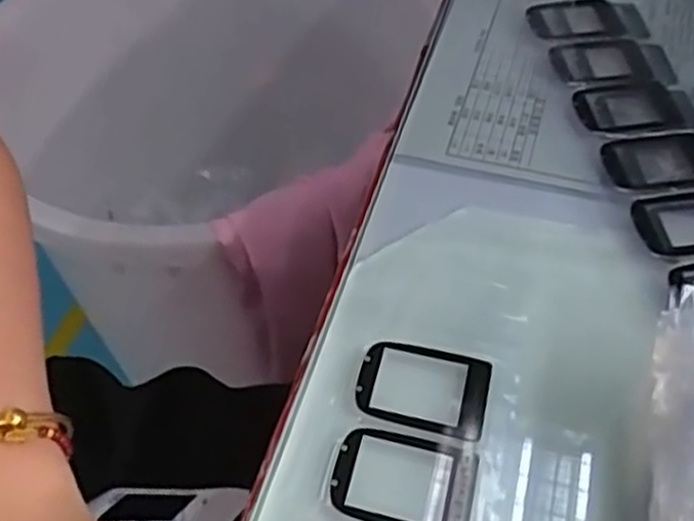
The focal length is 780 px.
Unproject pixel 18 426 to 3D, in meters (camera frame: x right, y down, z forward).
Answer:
(-0.109, 0.055, 0.259)

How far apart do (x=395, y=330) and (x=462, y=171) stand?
0.354 ft

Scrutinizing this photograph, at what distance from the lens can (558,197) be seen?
0.383 metres

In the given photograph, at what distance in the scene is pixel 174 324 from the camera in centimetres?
68.2

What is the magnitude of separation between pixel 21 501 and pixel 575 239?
256mm

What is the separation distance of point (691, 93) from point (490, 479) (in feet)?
0.856

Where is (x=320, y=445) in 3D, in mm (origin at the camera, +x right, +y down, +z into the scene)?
(-10, 70, 300)

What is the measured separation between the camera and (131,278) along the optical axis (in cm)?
66.9

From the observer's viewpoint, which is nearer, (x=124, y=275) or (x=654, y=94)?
(x=654, y=94)

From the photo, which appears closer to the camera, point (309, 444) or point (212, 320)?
point (309, 444)

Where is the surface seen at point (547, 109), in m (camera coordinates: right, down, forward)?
(0.109, -0.082, 0.423)

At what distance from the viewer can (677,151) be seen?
40.2 cm

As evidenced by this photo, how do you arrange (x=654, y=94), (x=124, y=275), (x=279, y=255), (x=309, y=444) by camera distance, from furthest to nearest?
(x=124, y=275)
(x=279, y=255)
(x=654, y=94)
(x=309, y=444)

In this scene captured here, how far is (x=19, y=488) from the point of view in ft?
0.820

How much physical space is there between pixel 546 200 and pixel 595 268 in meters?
0.045

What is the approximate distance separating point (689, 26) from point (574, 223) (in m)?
0.189

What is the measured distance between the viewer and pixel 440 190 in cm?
38.9

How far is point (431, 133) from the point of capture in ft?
1.344

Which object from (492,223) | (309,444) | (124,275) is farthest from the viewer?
(124,275)

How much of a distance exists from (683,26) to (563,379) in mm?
275

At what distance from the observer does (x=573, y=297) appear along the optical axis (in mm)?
341

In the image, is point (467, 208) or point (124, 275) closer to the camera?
point (467, 208)

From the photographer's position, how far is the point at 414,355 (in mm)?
325
